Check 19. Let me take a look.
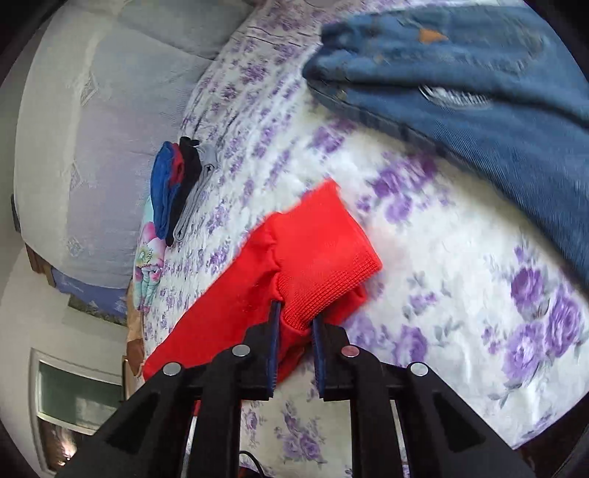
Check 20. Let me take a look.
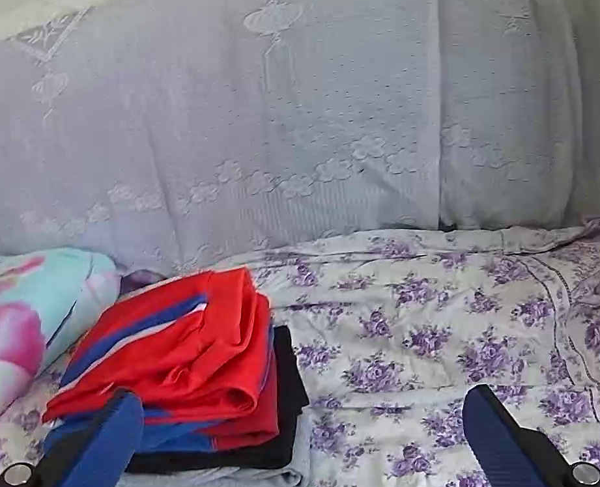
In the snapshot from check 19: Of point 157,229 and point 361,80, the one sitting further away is point 157,229.
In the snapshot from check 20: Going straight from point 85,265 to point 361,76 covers 22.1 inches.
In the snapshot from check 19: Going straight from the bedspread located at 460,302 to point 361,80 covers 6.0 inches.
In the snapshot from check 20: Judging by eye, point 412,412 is 16.6 inches from the camera.
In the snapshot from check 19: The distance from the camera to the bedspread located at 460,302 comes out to 2.8 inches.
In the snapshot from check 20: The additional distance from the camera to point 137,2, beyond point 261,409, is 11.1 inches.
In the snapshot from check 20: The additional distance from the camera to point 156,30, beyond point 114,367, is 11.5 inches.
